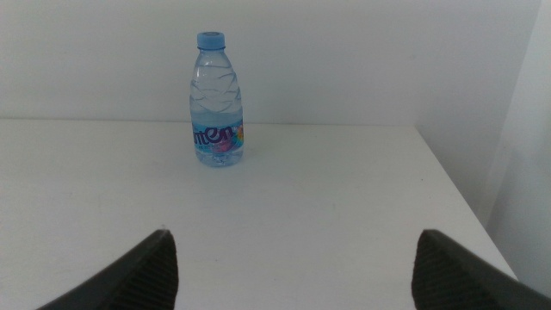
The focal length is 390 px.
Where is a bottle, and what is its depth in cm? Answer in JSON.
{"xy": [215, 97], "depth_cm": 47.7}
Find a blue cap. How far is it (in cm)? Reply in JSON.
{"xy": [209, 39], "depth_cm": 46.0}
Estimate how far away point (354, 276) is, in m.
0.348
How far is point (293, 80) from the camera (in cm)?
61.9
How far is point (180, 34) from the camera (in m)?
0.589
